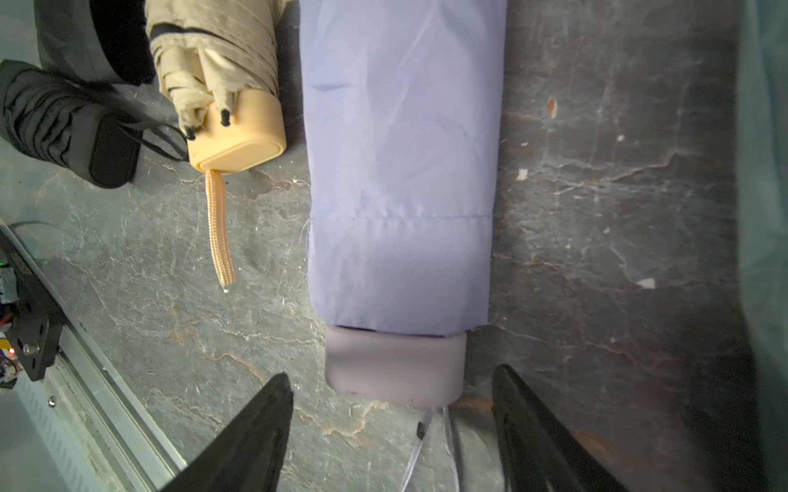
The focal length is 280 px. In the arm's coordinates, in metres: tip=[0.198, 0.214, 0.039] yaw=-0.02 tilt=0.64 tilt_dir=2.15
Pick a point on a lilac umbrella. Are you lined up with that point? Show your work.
Lilac umbrella: pixel (394, 361)
Where the gripper would land if it went straight down: (395, 388)
Error right in the picture ≈ 0.000 m
Error up in the picture ≈ 0.009 m
Picture right, in the arm's axes = (cos(yaw), sin(yaw)) = (cos(-0.02), sin(-0.02)) = (1.000, -0.020)
Picture up, in the arm's axes = (-sin(yaw), cos(yaw)) = (0.020, 1.000)
Move = error right × picture right + error up × picture up = 0.000 × (1.000, -0.020) + 0.009 × (0.020, 1.000) = (0.000, 0.009) m
New position = tip + move = (0.198, 0.214) + (0.000, 0.009) = (0.198, 0.223) m
Length of the move = √(0.000² + 0.009²) = 0.009 m
Lined up (within 0.02 m)? 0.009 < 0.02, so yes
